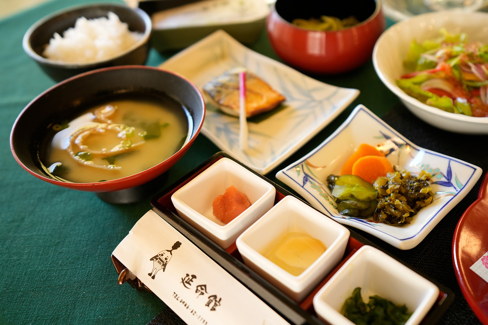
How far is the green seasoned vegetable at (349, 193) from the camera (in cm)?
50.2
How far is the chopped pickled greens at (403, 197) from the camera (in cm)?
49.9
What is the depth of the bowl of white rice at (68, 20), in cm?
61.8
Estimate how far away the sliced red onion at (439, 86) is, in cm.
58.9
